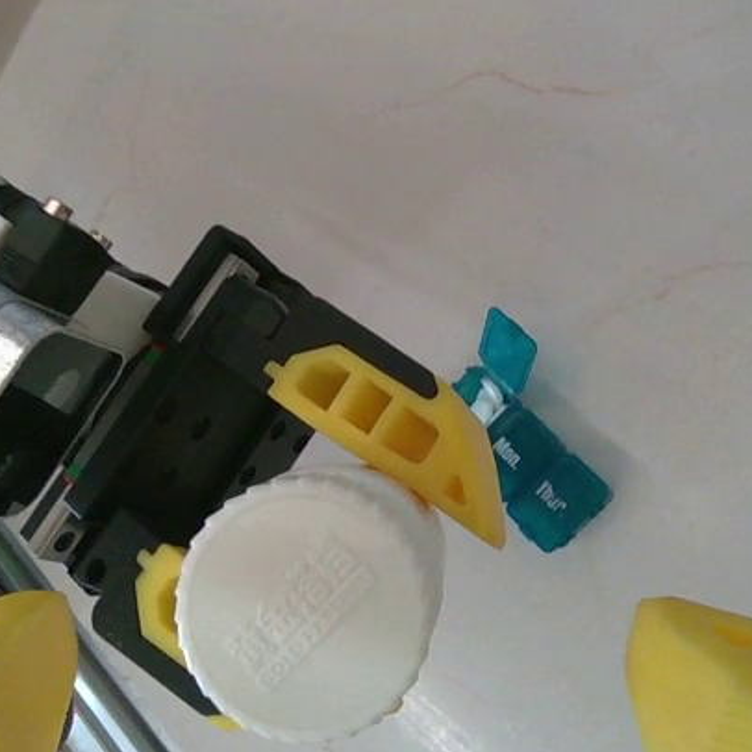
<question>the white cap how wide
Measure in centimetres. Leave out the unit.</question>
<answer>4.1</answer>
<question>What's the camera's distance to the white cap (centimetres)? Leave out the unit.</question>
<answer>11.1</answer>
